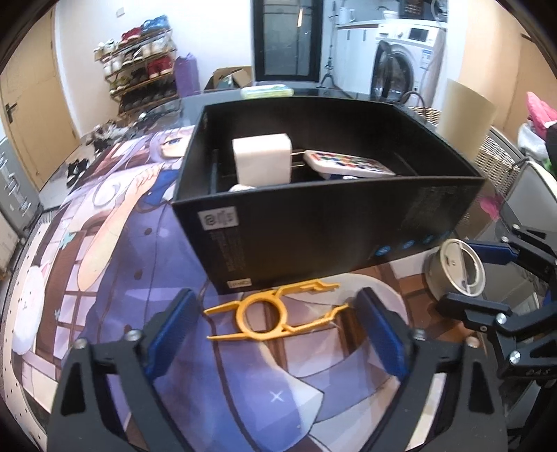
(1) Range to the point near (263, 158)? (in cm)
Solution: 15.1 centimetres
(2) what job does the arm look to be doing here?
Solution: Probably picking items into a bin
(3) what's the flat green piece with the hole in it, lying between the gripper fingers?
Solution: The flat piece with the hole between the fingers is yellow-orange, not green.
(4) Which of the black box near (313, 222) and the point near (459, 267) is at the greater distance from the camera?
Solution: the point near (459, 267)
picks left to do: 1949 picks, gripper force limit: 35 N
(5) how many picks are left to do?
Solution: There are 1949 picks left to do.
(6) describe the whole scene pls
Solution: A dark open bin with a few white items in it sits on a table covered by a colourful printed mat. A flat yellow-orange piece lies in front of it, between two black gripper fingers. Behind are a shelf of small items, a glazed door and a front-loading washing machine.
